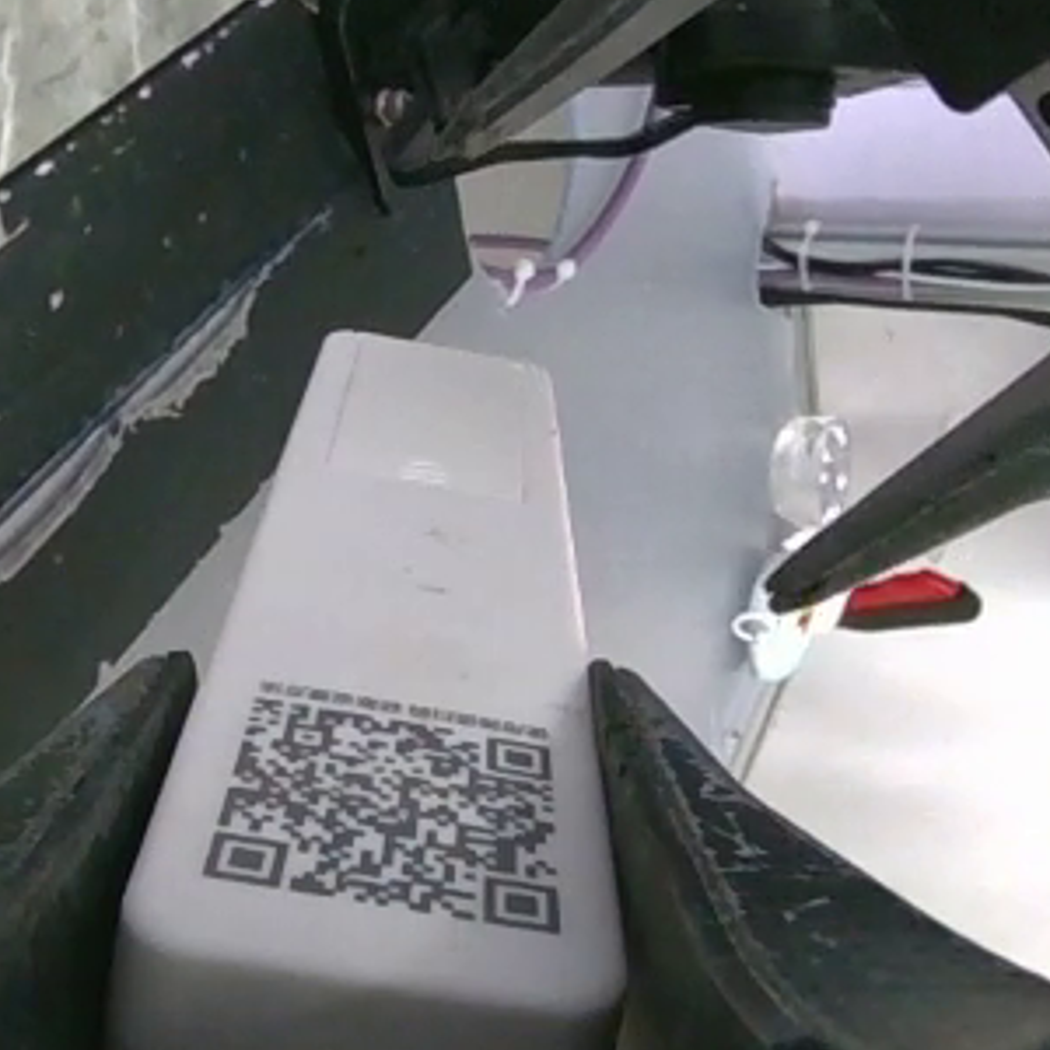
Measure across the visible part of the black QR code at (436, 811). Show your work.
True size ≈ 2.3 cm
Edge pixels: (237, 779), (554, 831)
Apparent size = √((554 − 237)² + (831 − 779)²) = 321 px
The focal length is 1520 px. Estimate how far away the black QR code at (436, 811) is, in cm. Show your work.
Distance = focal length × true size / apparent size = 1520 × 2.3 / 321 = 10.9 cm
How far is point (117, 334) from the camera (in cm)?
37.3
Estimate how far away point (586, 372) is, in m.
0.626
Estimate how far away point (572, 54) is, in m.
0.188
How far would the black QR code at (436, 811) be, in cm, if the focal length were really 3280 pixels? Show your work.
Distance = focal length × true size / apparent size = 3280 × 2.3 / 321 = 23.5 cm
